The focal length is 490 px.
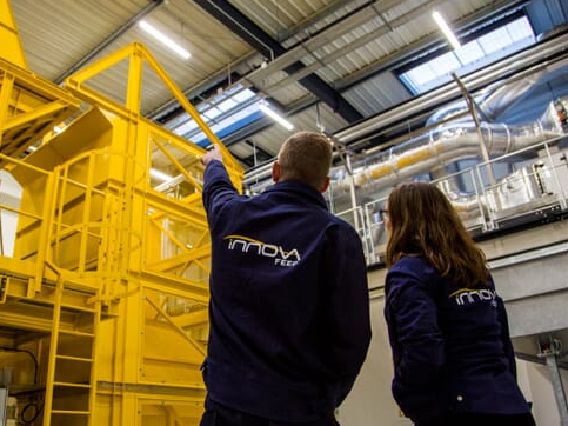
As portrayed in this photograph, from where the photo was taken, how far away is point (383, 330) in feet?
28.5

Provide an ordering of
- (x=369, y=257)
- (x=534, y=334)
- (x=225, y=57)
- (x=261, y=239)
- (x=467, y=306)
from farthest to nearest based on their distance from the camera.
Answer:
(x=225, y=57) → (x=369, y=257) → (x=534, y=334) → (x=467, y=306) → (x=261, y=239)

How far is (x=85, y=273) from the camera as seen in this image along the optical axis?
17.7 feet

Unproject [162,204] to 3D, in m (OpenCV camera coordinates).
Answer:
(-1.84, -0.13, 7.40)

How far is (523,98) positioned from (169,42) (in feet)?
27.6

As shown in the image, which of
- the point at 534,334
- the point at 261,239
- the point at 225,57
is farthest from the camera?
the point at 225,57

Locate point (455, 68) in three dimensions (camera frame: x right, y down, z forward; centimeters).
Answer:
(437, -368, 1297)

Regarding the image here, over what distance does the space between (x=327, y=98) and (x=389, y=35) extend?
2.09 meters

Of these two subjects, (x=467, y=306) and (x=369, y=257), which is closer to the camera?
(x=467, y=306)

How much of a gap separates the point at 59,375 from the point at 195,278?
9.96 ft

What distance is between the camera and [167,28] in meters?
10.8

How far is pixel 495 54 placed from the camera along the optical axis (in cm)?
1278

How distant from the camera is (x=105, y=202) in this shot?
21.5ft

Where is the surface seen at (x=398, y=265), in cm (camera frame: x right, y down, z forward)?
(51, 24, 226)

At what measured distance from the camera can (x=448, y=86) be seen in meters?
11.7

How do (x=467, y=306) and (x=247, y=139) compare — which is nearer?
(x=467, y=306)

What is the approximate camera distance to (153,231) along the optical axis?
8.48 metres

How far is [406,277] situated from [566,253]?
183 inches

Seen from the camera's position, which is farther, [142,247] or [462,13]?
[462,13]

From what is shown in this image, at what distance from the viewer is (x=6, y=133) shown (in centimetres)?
652

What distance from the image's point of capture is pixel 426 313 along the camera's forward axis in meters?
2.04

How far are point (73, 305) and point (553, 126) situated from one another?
10572 millimetres

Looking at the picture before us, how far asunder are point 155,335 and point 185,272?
233 centimetres
